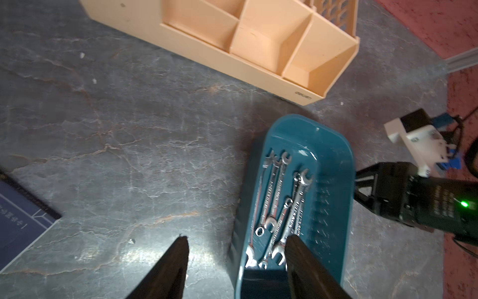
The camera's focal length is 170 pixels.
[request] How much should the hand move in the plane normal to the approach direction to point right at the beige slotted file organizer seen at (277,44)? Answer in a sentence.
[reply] It's 6.2 centimeters to the right and 10.5 centimeters up in the gripper's frame.
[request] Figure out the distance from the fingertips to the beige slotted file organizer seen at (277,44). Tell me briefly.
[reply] Roughly 26.2 centimeters.
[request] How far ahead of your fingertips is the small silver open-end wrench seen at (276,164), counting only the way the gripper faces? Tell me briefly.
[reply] Approximately 17.3 centimeters.
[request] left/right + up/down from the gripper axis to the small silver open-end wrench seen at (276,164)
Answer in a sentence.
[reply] Aligning the claw with the small silver open-end wrench seen at (276,164) in the tool frame takes 6.5 centimeters to the right and 5.9 centimeters down.
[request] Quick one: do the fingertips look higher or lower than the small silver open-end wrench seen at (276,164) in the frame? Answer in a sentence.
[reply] The fingertips are lower in the frame.
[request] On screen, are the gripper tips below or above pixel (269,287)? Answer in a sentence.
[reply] In the 2D image, the gripper tips are above pixel (269,287).
